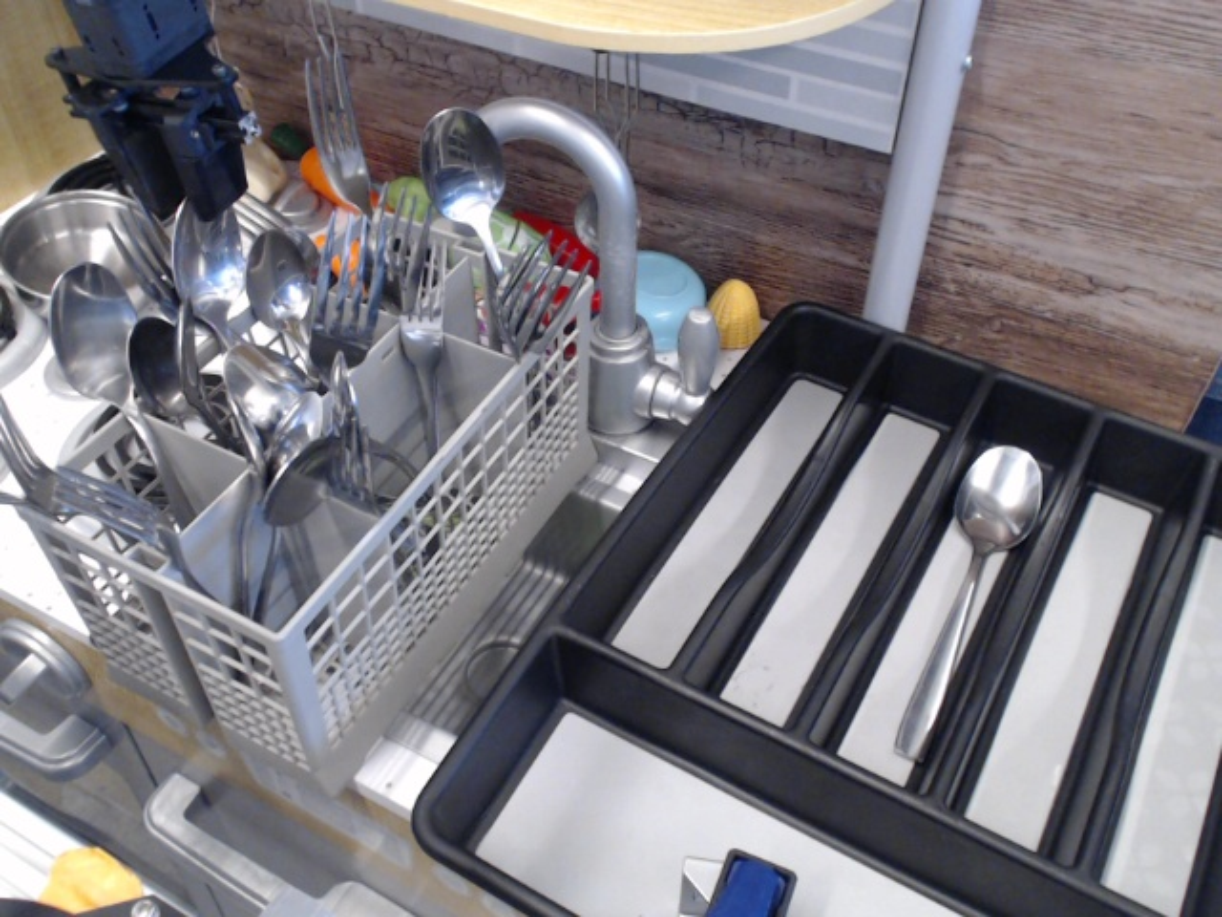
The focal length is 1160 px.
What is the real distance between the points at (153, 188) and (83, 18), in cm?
8.2
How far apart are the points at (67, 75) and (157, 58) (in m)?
0.060
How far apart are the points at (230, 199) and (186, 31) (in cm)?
7.1
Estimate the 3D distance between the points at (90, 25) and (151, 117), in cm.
4.3
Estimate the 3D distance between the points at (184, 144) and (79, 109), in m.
0.071
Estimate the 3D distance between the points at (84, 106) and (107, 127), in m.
0.013
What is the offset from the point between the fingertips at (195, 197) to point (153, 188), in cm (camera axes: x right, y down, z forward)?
-1.8, -0.4, -0.1
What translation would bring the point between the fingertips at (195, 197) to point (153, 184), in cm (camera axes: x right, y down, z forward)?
-1.8, -0.6, -0.2
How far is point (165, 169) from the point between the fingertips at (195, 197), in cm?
2.0
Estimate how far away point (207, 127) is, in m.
0.476
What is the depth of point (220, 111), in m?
0.476
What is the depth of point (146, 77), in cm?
46.5
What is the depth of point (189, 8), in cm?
47.6
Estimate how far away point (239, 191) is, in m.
0.515
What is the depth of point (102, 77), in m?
0.474
